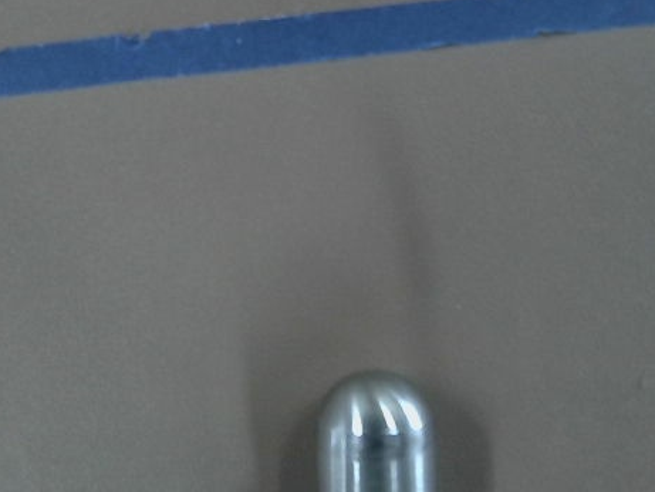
Q1. How far does the point at 581,211 lie from the point of view of this shot? Reply in plain English.
A1. In camera coordinates, the point at 581,211 has a depth of 5.7 inches.

Q2. What's the spatial distance between the point at 581,211 and the point at 471,44? Reply in plain English.
A2. Going straight from the point at 581,211 to the point at 471,44 covers 1.7 inches.

Q3. Compute the depth of the point at 560,128 in camera coordinates. Reply in plain English.
A3. The scene depth at the point at 560,128 is 5.6 inches.

Q4. Compute the depth of the point at 49,424 in camera coordinates. Reply in plain English.
A4. Along the camera's viewing axis, the point at 49,424 is 5.9 inches out.

Q5. I'd like the distance from the camera to the point at 471,44. Reply in plain English.
A5. The picture puts the point at 471,44 at a depth of 5.5 inches.

Q6. How far back from the lens is the point at 108,393? Reply in plain English.
A6. Measured from the camera, the point at 108,393 is 5.8 inches away.

Q7. Tell me how far into the scene the point at 135,208 sits, measured from the camera. Reply in plain English.
A7. The scene depth at the point at 135,208 is 5.6 inches.

